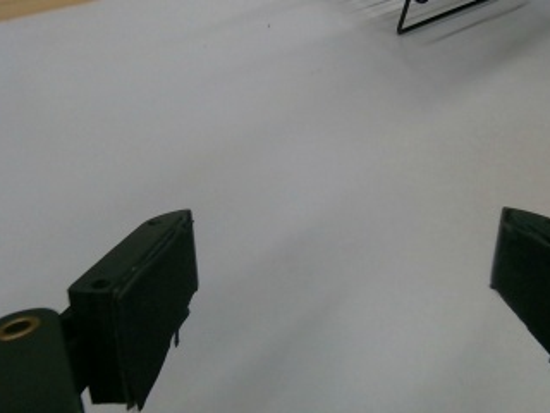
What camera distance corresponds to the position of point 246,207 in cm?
21.7

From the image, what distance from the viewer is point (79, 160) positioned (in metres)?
0.232

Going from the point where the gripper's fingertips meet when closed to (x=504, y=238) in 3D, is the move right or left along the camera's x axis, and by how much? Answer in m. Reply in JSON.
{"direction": "right", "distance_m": 0.035}

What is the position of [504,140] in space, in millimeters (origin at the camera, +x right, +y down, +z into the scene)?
(168, -48, 259)

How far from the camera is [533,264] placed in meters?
0.075

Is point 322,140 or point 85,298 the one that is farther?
point 322,140

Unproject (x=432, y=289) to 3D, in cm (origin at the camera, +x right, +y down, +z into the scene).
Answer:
(8.3, 4.4, 19.1)

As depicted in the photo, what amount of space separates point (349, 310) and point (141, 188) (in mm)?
135

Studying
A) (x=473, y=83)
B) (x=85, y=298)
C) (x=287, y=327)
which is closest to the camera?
(x=85, y=298)

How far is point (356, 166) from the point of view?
9.40 inches

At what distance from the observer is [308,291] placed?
18.9 cm

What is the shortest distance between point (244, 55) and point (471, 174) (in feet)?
0.636

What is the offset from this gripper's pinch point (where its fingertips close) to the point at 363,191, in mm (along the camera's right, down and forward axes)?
(36, -17, 114)

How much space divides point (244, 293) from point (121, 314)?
0.125 meters

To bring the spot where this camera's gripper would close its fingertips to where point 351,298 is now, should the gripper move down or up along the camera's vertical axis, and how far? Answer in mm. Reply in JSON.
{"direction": "down", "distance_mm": 39}

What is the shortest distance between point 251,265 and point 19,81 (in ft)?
0.701

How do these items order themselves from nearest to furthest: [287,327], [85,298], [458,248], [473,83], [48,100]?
[85,298] < [287,327] < [458,248] < [48,100] < [473,83]

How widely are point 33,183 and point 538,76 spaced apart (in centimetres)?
39.1

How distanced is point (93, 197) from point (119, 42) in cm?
15.1

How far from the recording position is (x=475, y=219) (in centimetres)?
21.8

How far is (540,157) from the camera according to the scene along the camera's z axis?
25.1 centimetres

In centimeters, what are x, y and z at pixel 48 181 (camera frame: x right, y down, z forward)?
(-12.8, -1.4, 22.2)

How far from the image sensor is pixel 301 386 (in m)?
0.164

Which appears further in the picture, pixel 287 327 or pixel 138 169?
pixel 138 169

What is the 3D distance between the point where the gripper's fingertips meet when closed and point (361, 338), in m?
0.088

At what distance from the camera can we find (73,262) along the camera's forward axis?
0.638 feet

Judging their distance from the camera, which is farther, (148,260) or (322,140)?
(322,140)
